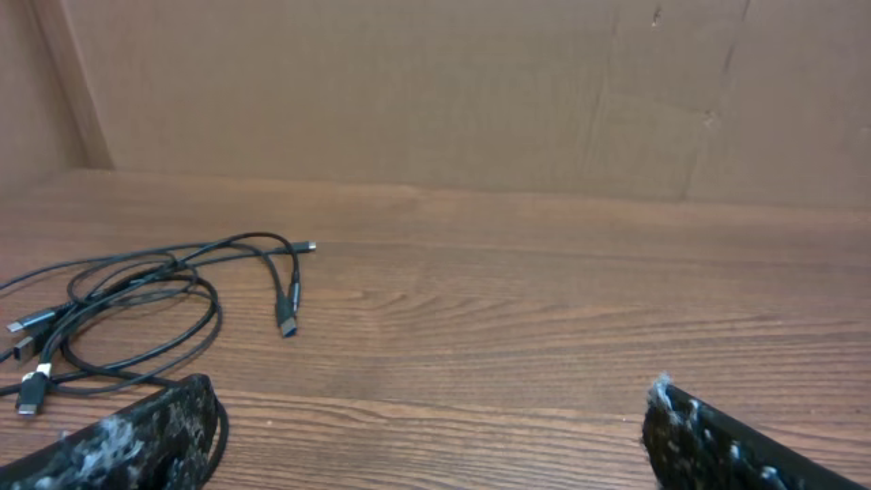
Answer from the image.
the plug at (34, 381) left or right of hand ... left
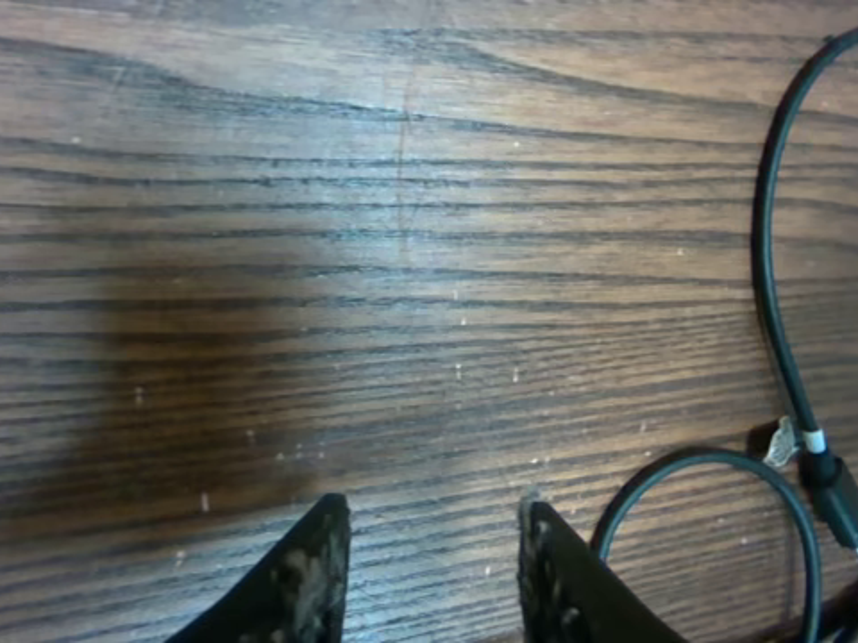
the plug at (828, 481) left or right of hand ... right
